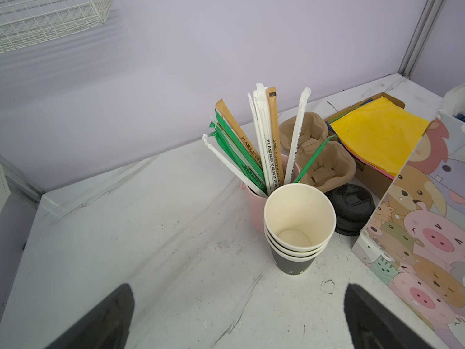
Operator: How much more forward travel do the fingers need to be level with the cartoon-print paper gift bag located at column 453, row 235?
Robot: Along the gripper's pointing direction, the cartoon-print paper gift bag located at column 453, row 235 lies ahead of the fingertips by 3.6 in.
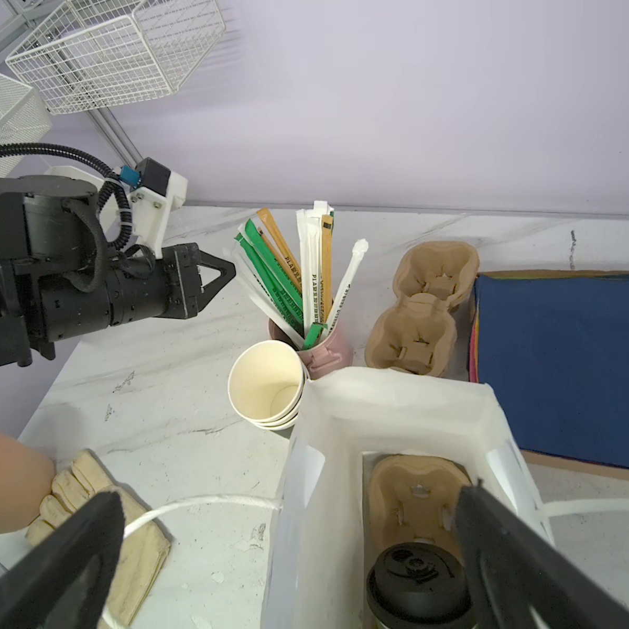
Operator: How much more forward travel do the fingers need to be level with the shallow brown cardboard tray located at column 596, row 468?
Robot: Along the gripper's pointing direction, the shallow brown cardboard tray located at column 596, row 468 lies ahead of the fingertips by 7.2 in.
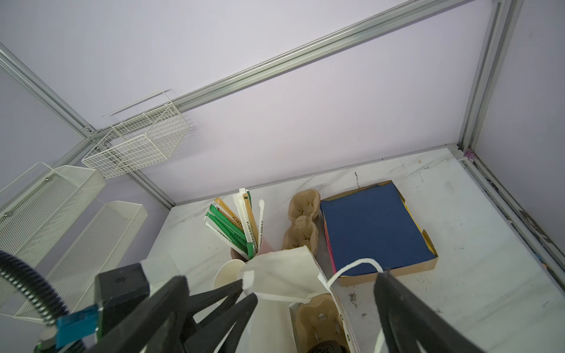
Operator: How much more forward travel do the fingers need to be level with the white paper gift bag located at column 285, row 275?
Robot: Along the gripper's pointing direction, the white paper gift bag located at column 285, row 275 lies ahead of the fingertips by 6.0 in.
